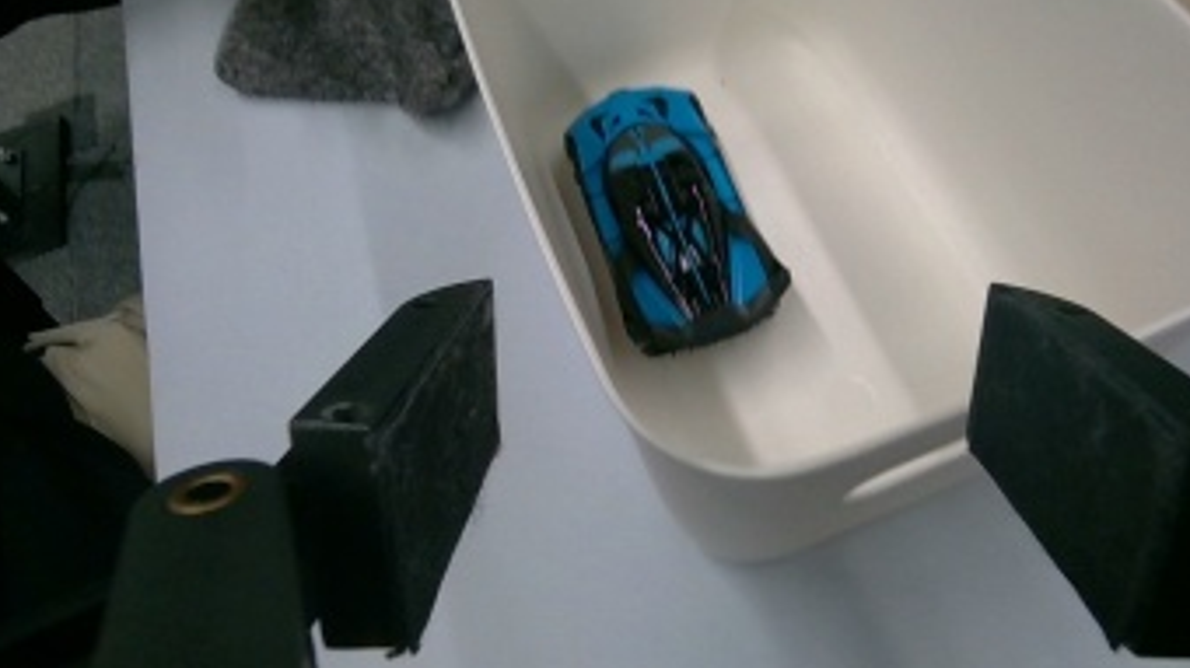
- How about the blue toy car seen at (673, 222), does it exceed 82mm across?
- No
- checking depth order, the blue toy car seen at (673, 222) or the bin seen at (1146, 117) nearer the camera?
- The bin sits closer.
